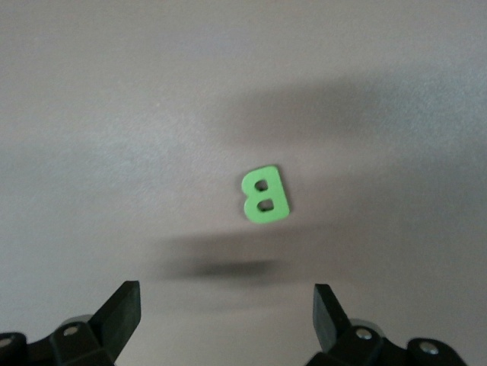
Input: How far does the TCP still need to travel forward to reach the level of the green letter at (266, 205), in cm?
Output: Approx. 1.5 cm
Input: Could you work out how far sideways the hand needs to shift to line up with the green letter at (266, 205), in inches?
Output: 0.9 in to the right
